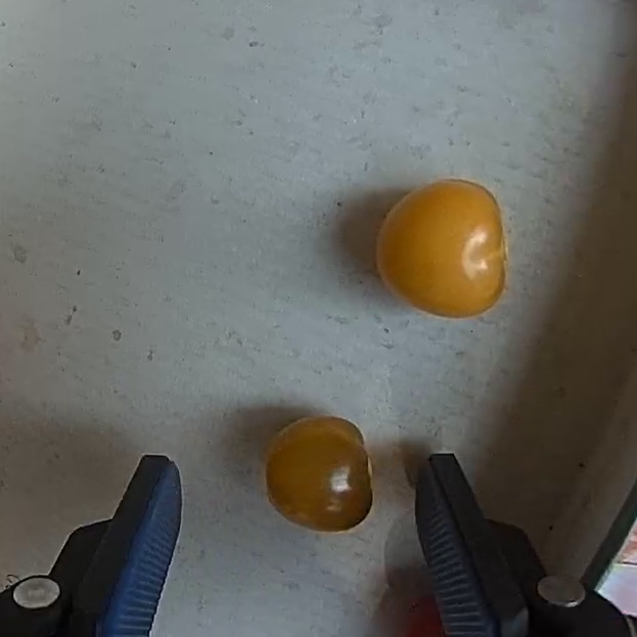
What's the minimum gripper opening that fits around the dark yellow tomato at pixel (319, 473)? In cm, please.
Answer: 2.1
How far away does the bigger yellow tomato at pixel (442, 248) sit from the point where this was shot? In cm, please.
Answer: 10.2
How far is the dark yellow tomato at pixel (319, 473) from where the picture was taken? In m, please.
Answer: 0.115
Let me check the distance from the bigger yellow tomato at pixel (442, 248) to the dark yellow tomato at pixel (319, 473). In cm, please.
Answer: 4.7
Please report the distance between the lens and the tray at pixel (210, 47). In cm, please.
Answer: 13.6
